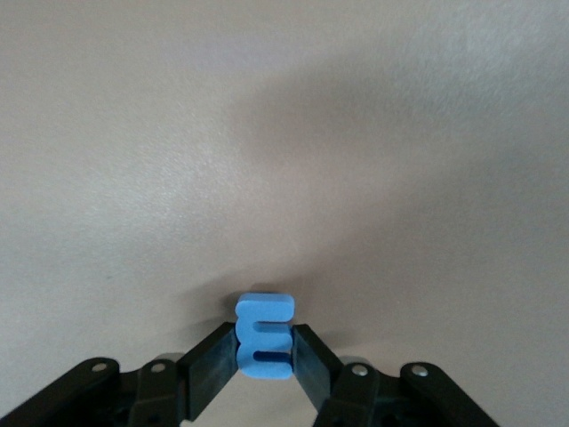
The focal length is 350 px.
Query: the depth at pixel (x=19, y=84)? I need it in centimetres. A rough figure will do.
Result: 15 cm
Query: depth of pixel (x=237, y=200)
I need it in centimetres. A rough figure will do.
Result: 15 cm
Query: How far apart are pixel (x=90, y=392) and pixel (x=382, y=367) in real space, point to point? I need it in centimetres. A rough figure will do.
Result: 12 cm
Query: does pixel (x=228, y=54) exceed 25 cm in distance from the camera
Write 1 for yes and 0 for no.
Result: 0
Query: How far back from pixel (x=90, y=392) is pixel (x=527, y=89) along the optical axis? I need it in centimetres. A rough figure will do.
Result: 4 cm
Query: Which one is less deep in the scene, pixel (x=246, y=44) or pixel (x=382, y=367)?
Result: pixel (x=246, y=44)
